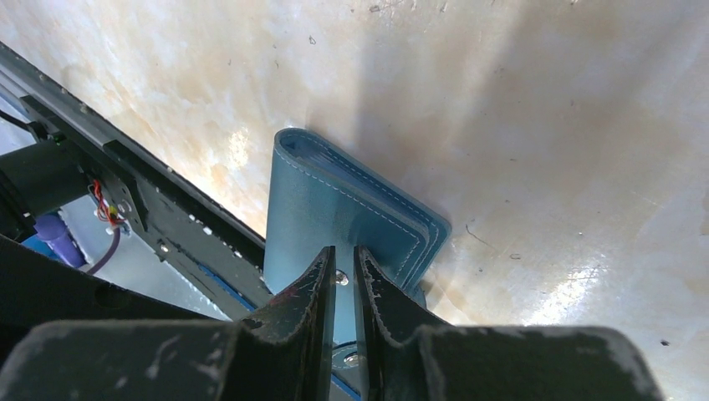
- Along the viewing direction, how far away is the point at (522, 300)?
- 5.2 inches
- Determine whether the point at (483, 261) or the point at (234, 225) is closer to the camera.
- The point at (483, 261)
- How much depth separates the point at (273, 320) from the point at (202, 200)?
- 7.6 inches
